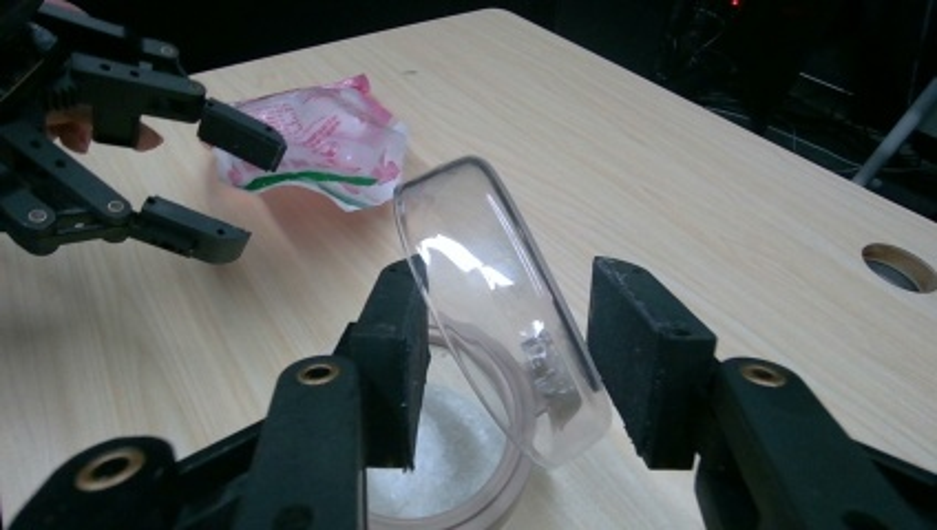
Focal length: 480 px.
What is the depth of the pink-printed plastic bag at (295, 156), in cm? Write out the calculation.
True span ≈ 12.0 cm
Opposite edges: (219, 173), (404, 132)
Span in the image = √((404 - 219)² + (173 - 132)²) = 189 px
Depth = focal length × true span / span in the image = 480 × 12.0 / 189 = 30.5 cm
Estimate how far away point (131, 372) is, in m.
0.26
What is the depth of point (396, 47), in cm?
54.9
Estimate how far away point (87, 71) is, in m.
0.20
